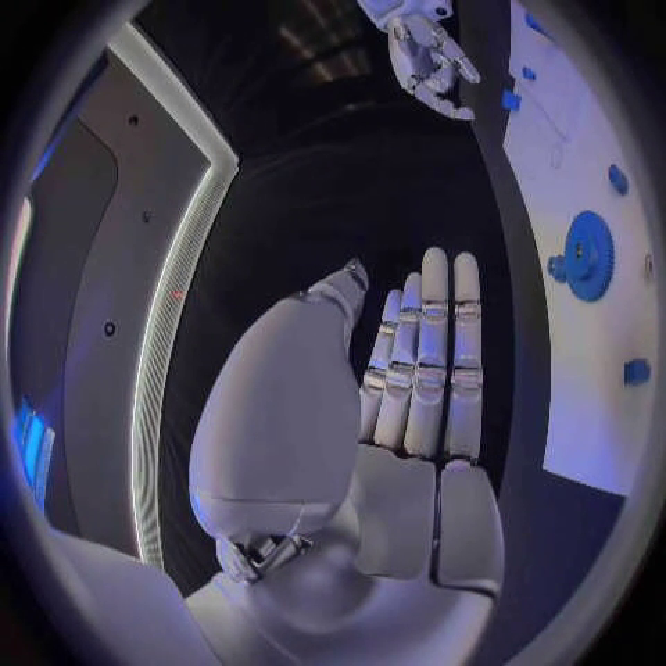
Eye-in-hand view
Prompt: Does the camera see the spot at pixel (294, 210) from a shorter distance than the spot at pixel (326, 246)?
Response: No.

Prompt: From this vantage point, how far off is the spot at pixel (366, 153)? [mm] Reply in plain English.
Response: I'd estimate 660 millimeters.

Prompt: The spot at pixel (192, 211) is further than the spot at pixel (390, 168) by how much? [mm] Reply in plain English.
Response: It's 304 millimeters deeper.

Prompt: How far away from the viewer does the spot at pixel (264, 231) sit? [mm] Reply in plain English.
Response: Estimated at 750 millimeters.

